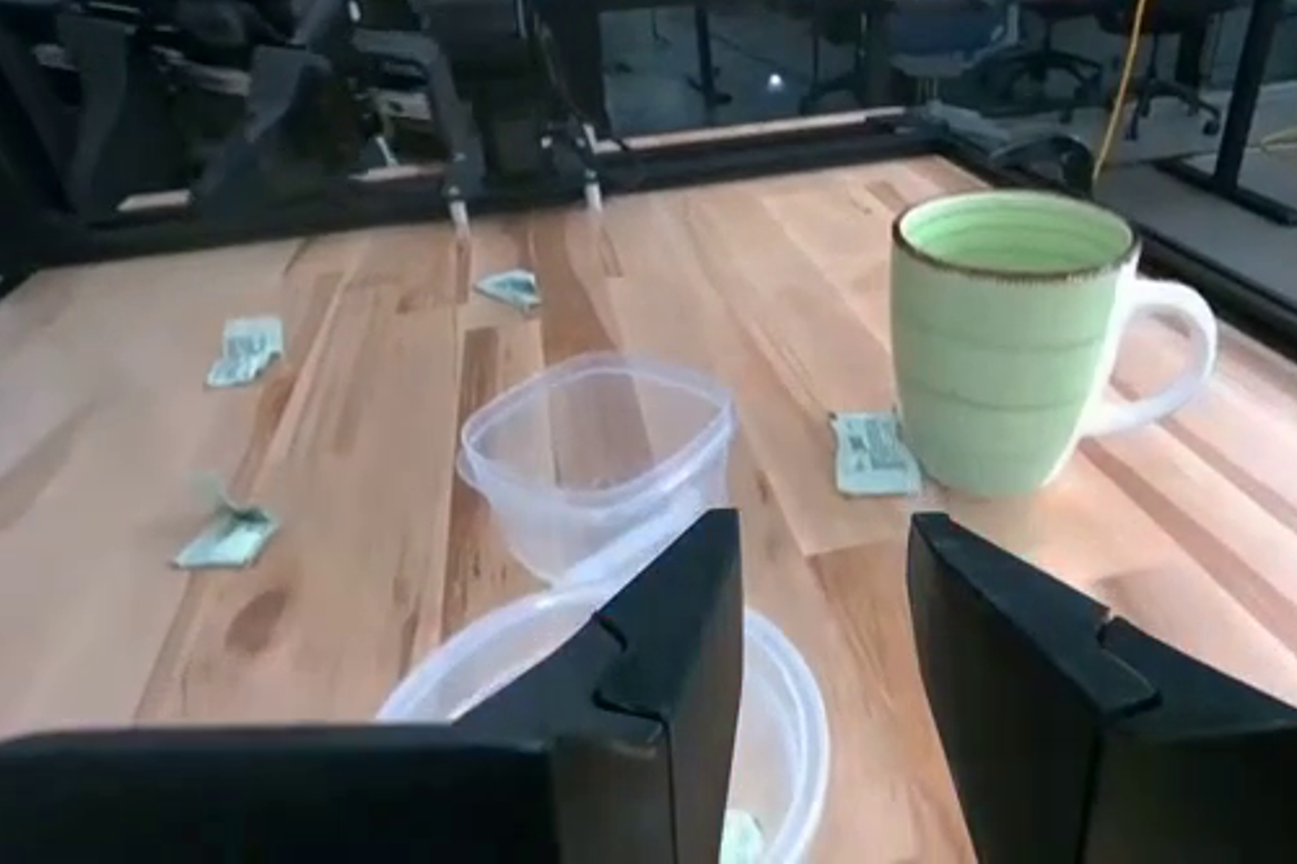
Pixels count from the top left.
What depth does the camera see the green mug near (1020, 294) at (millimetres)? 275 millimetres
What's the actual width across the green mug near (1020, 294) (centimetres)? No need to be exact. 12 centimetres
